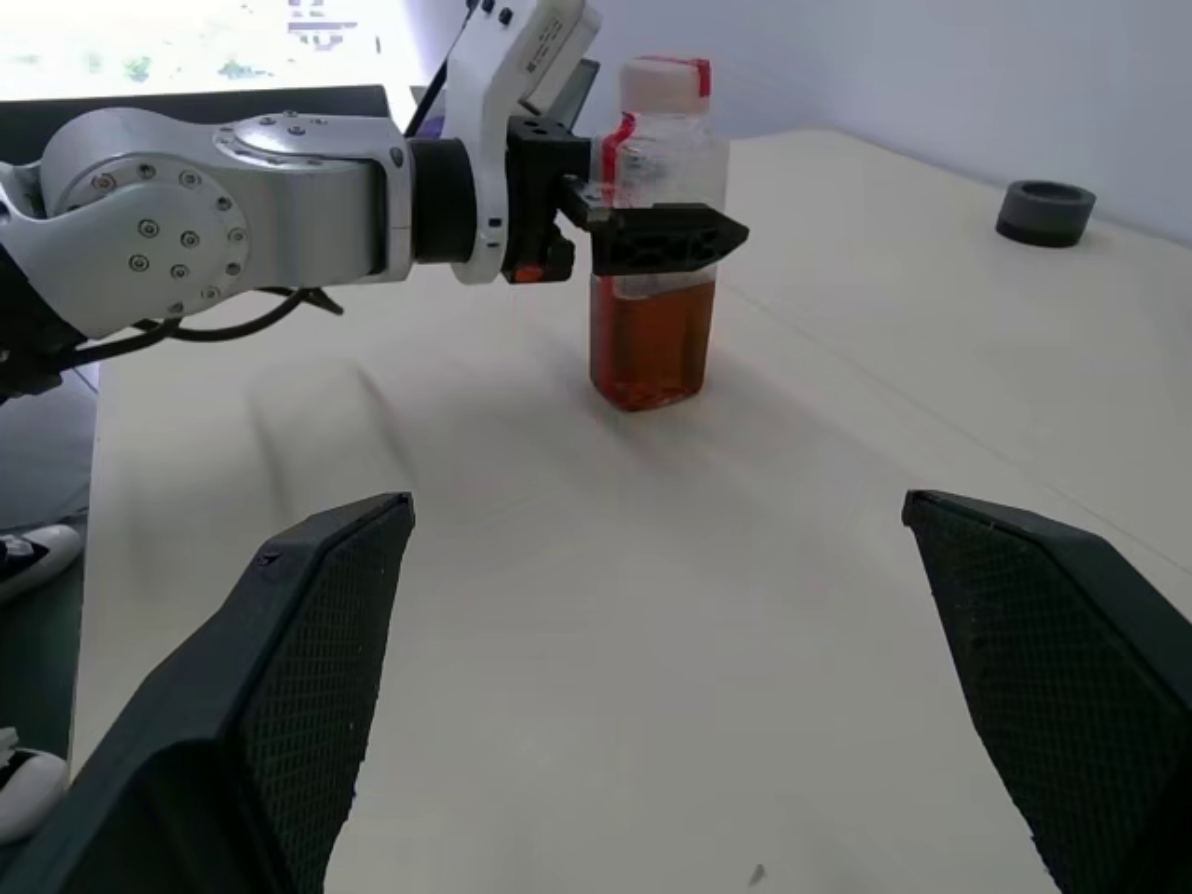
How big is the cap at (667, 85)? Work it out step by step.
Physical span ~ 3.8 cm
Edges: (620, 83), (709, 87)
Apparent span = sqrt((709 - 620)**2 + (87 - 83)**2) = 89 px
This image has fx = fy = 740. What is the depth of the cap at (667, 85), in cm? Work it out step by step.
Depth = focal length * physical span / apparent span = 740 * 3.8 / 89 = 31.6 cm
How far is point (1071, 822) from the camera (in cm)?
6.9
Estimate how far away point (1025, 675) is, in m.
0.076
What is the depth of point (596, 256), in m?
0.301
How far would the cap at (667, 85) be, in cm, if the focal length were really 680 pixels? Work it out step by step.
Depth = focal length * physical span / apparent span = 680 * 3.8 / 89 = 29.0 cm
